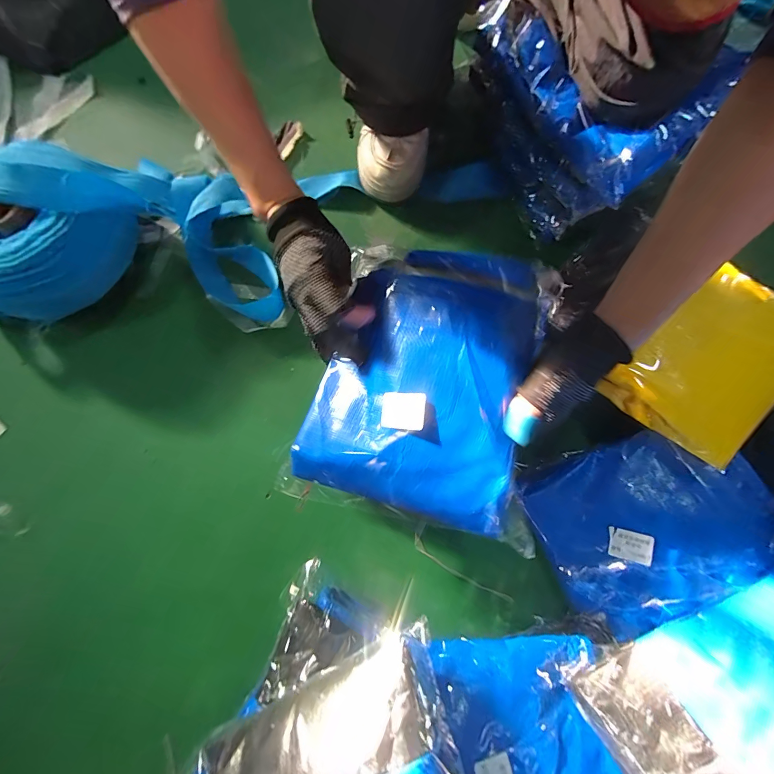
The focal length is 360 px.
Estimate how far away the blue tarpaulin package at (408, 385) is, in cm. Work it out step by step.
Opposite edges: (507, 257), (419, 519)
Actual size ≈ 25.8 cm
Apparent size = sqrt((507 - 419)^2 + (519 - 257)^2) = 276 px
Depth = focal length * actual size / apparent size = 360 * 25.8 / 276 = 33.7 cm
